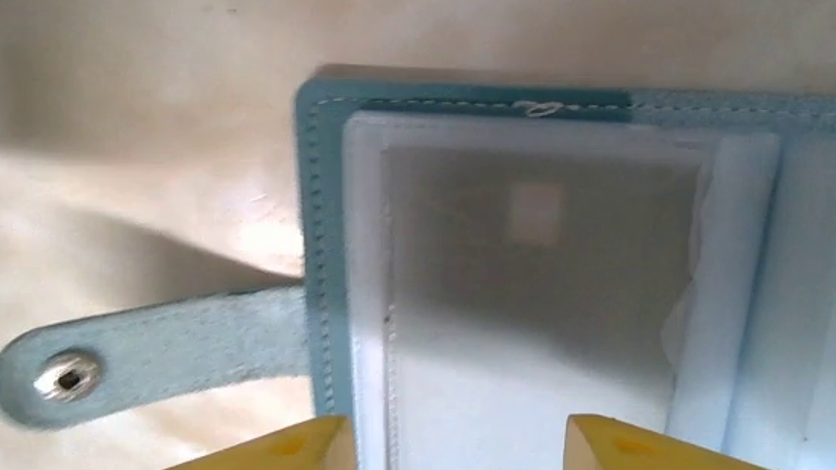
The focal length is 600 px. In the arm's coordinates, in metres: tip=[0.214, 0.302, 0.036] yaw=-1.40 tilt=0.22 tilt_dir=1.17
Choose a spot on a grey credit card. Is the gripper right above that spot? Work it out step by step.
Grey credit card: pixel (533, 287)
Going straight down, the gripper lands at: (480, 366)
Error right in the picture ≈ 0.009 m
Error up in the picture ≈ 0.016 m
Picture right, in the arm's axes = (cos(yaw), sin(yaw)) = (cos(-1.40), sin(-1.40)) = (0.170, -0.985)
Picture up, in the arm's axes = (-sin(yaw), cos(yaw)) = (0.985, 0.170)
Move = error right · picture right + error up · picture up = 0.009 · (0.170, -0.985) + 0.016 · (0.985, 0.170) = (0.017, -0.006) m
New position = tip + move = (0.214, 0.302) + (0.017, -0.006) = (0.231, 0.296) m
Distance to move = √(0.017² + (-0.006)²) = 0.018 m
Lined up (within 0.02 m)? 0.018 < 0.02, so yes
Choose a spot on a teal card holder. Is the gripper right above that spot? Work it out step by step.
Teal card holder: pixel (321, 241)
Going straight down, the gripper lands at: (480, 366)
Error right in the picture ≈ -0.032 m
Error up in the picture ≈ 0.023 m
Picture right, in the arm's axes = (cos(yaw), sin(yaw)) = (cos(-1.40), sin(-1.40)) = (0.170, -0.985)
Picture up, in the arm's axes = (-sin(yaw), cos(yaw)) = (0.985, 0.170)
Move = error right · picture right + error up · picture up = -0.032 · (0.170, -0.985) + 0.023 · (0.985, 0.170) = (0.017, 0.035) m
New position = tip + move = (0.214, 0.302) + (0.017, 0.035) = (0.231, 0.337) m
Distance to move = √(0.017² + 0.035²) = 0.039 m
Lined up (within 0.02 m)? 0.039 ≥ 0.02, so no
